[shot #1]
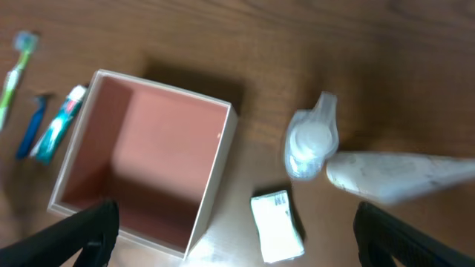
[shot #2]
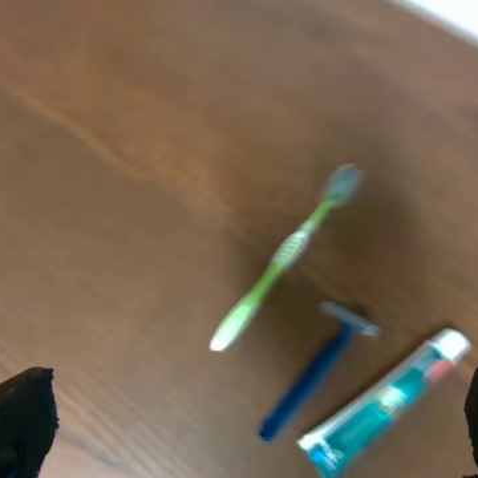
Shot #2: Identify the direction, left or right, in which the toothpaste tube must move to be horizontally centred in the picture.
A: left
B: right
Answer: A: left
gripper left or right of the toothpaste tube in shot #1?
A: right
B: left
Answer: A: right
